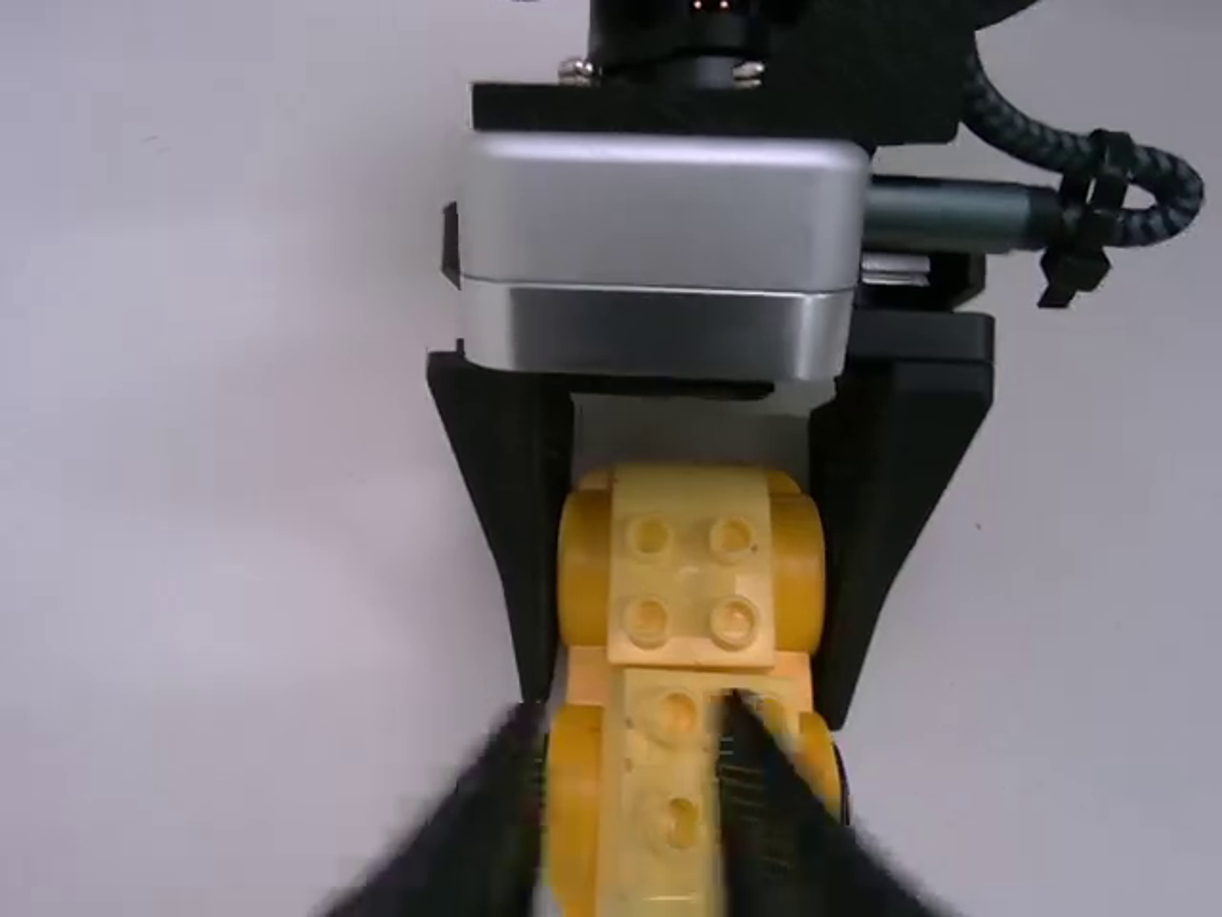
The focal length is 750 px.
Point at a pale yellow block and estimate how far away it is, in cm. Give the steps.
Location: (690, 602)
Opposite edges: (691, 467), (691, 665)
Size in the image = 665 − 467 = 198 px
Actual size ≈ 4.0 cm
Distance = focal length × actual size ÷ size in the image = 750 × 4.0 ÷ 198 = 15.2 cm
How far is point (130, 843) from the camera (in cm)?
16.5
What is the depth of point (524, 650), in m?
0.155
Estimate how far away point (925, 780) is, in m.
0.166
